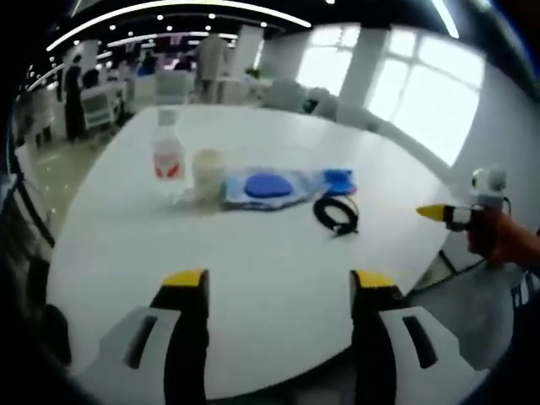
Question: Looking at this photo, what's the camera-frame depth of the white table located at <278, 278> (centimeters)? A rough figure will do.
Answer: Roughly 24 cm.

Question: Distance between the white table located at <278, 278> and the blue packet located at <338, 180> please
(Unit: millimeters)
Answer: The distance is about 330 mm.

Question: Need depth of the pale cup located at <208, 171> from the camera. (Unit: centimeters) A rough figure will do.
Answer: Looks like 28 cm.

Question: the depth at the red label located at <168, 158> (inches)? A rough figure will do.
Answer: Roughly 9 in from the viewpoint.

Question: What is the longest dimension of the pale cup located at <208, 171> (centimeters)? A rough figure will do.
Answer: Around 10 cm long.

